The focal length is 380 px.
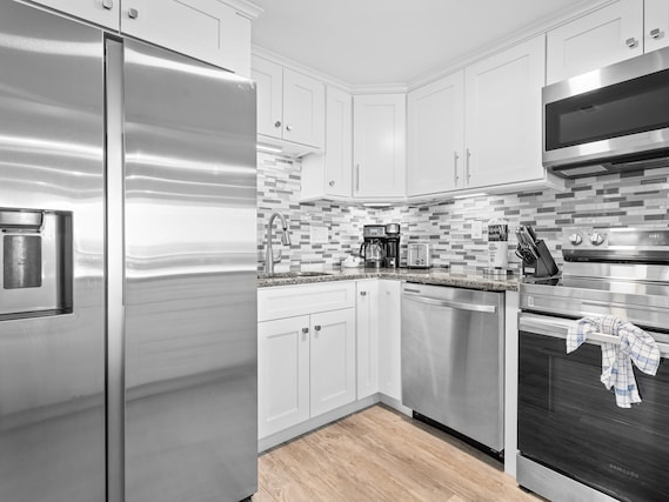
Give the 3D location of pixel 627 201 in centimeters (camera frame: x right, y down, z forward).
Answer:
(159, -27, 200)

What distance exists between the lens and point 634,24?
1690 millimetres

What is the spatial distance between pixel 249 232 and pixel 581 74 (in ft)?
5.92

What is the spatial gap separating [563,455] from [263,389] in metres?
1.42

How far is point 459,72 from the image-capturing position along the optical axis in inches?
96.7

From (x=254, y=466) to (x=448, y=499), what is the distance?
87cm

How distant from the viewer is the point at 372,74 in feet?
8.73

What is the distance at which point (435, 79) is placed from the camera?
2593 millimetres

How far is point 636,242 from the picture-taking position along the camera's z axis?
1623mm

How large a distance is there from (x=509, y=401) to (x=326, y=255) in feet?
5.53

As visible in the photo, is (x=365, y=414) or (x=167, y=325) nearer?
(x=167, y=325)

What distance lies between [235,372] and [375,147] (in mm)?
1941

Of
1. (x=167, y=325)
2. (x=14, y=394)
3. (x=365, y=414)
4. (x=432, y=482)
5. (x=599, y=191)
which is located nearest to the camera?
(x=14, y=394)

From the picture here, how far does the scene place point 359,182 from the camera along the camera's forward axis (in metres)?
2.85

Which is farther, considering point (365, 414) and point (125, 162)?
point (365, 414)

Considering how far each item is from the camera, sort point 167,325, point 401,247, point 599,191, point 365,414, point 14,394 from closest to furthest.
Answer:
point 14,394 → point 167,325 → point 599,191 → point 365,414 → point 401,247

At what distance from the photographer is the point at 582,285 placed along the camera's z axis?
5.25 ft

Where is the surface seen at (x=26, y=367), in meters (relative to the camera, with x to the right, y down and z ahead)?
(-0.93, 0.35, 1.17)

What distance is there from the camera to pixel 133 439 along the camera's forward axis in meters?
1.35

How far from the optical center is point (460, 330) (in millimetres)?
2008

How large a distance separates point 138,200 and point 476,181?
1.91 m

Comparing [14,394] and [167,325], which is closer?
[14,394]

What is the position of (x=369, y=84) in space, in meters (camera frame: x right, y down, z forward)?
(0.27, -1.25, 2.81)
